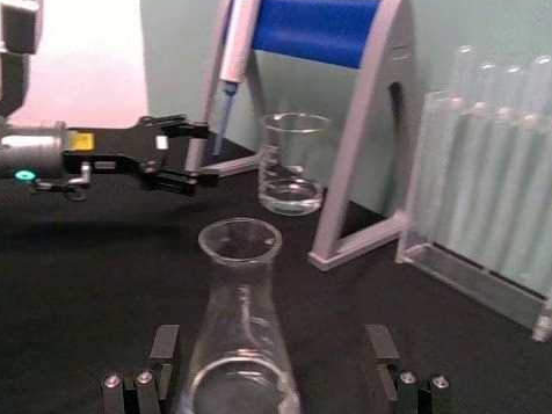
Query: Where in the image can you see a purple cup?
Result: I don't see a purple cup.
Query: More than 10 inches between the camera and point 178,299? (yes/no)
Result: yes
